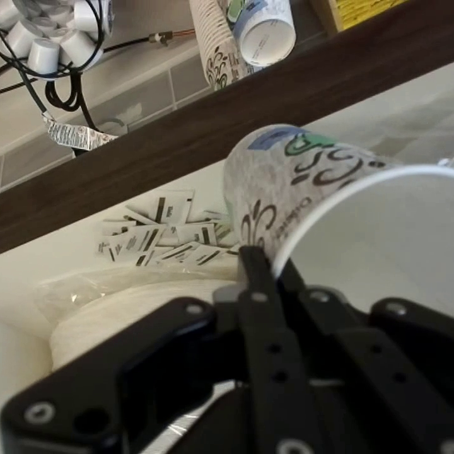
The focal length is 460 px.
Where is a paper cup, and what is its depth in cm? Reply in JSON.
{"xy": [264, 32], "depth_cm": 49.4}
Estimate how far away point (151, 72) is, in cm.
88.0
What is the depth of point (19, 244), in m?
0.312
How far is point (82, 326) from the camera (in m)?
0.358
